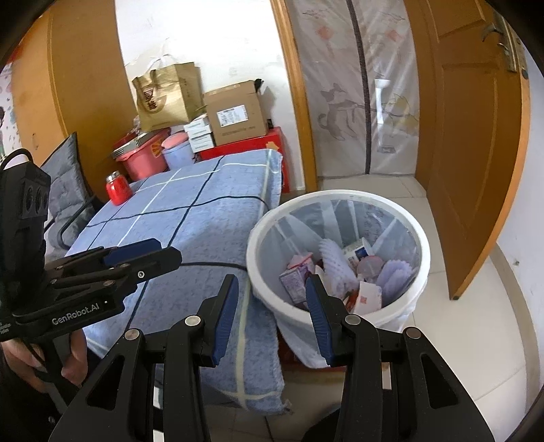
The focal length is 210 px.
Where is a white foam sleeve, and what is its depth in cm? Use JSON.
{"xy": [335, 260], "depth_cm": 28.8}
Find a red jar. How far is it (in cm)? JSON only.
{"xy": [117, 187], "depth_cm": 53.7}
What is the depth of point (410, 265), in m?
0.235
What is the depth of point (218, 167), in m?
0.548
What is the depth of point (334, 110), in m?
1.119
